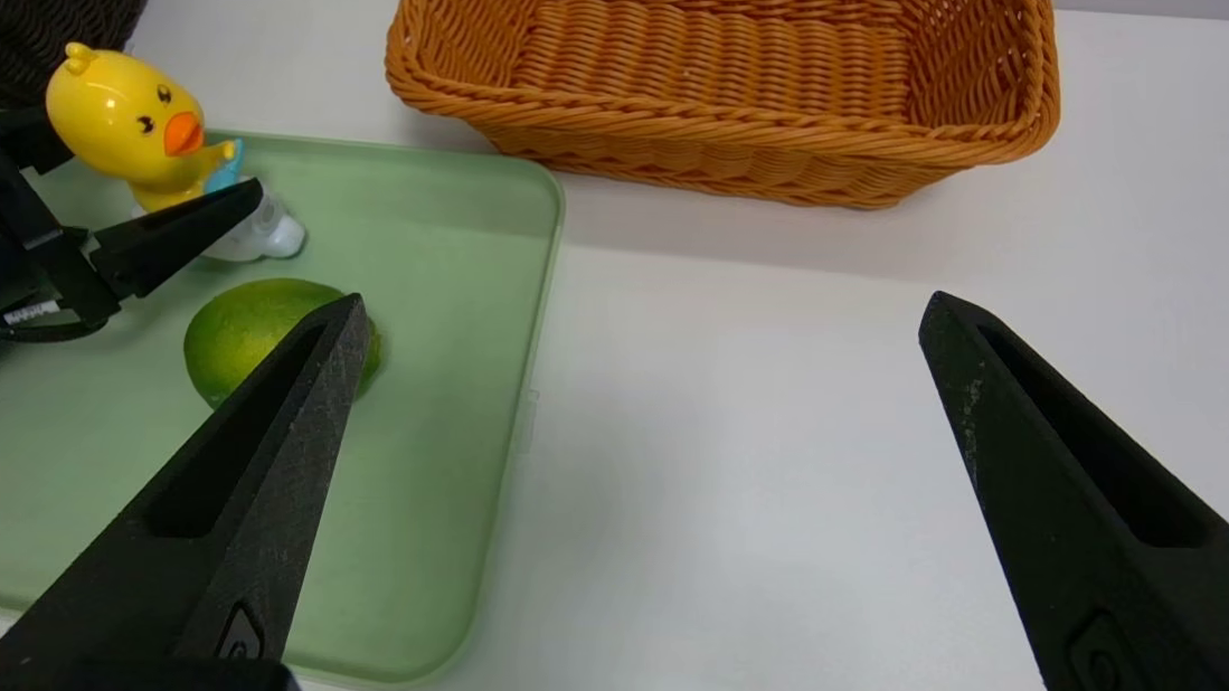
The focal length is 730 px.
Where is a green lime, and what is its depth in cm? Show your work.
Pixel: (243, 322)
Edges: (189, 375), (297, 280)
Apparent size = sqrt((297 - 189)^2 + (375 - 280)^2) = 144 px
Actual size ≈ 6.0 cm
Distance from the camera = focal length * actual size / apparent size = 730 * 6.0 / 144 = 30.4 cm
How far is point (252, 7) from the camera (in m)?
0.485
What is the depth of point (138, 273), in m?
0.299
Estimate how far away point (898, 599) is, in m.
0.301
